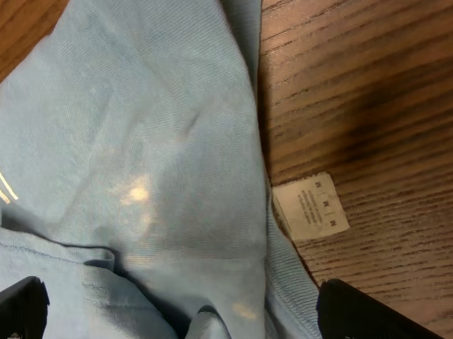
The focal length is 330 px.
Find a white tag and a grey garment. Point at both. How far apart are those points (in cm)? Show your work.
White tag: pixel (307, 203), depth ≈ 13.5 cm
Grey garment: pixel (101, 157), depth ≈ 16.1 cm
Difference across the image ≈ 9.5 cm
Depth difference = 16.1 − 13.5 = 2.6 cm
Distance = √(difference across the image² + depth difference²) = √(9.5² + 2.6²) = 9.8 cm
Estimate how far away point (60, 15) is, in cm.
14.7
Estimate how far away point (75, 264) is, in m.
0.172
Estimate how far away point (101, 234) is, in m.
0.168
